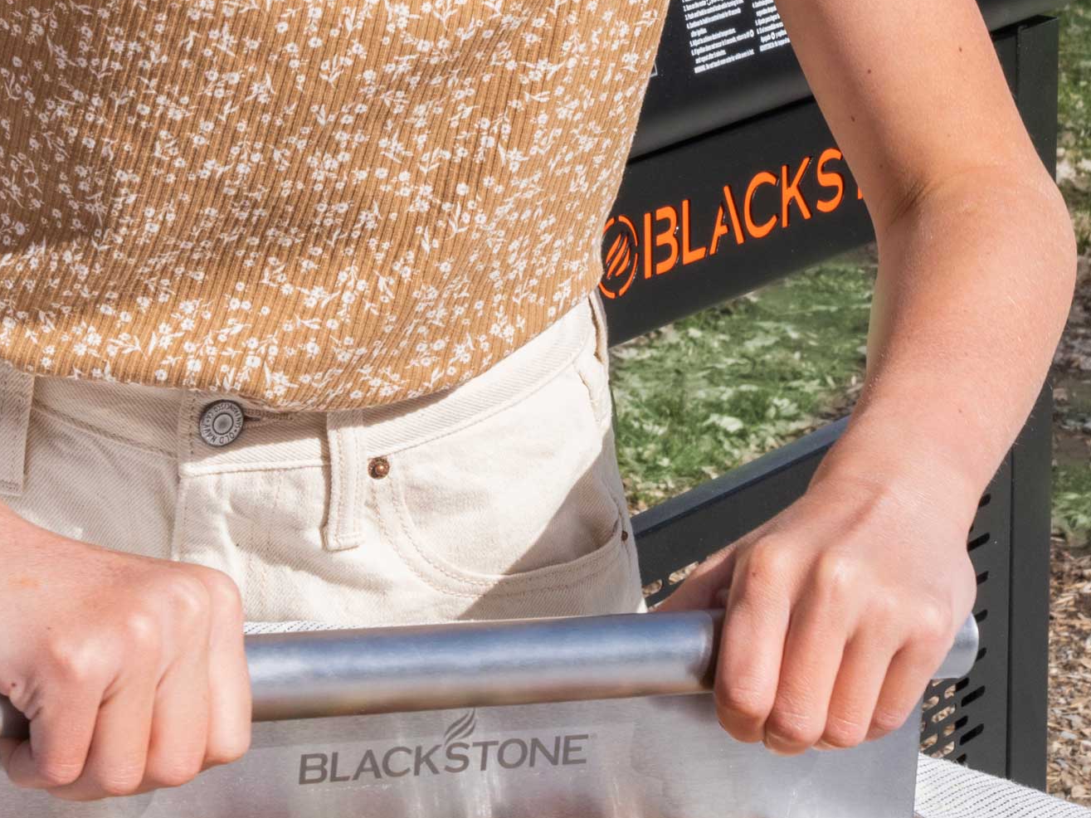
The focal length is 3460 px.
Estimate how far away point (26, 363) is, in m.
1.33
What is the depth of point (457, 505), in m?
1.43
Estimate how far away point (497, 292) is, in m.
1.36
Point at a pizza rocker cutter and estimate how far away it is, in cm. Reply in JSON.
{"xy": [380, 779], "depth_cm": 114.2}
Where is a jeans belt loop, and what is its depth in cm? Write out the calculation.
Pixel: (345, 482)
Edges: (343, 551), (345, 412)
Span in pixels = sqrt((345 - 343)^2 + (551 - 412)^2) = 139 px
Actual span ≈ 5.6 cm
Distance = focal length * actual span / span in pixels = 3460 * 5.6 / 139 = 139.4 cm
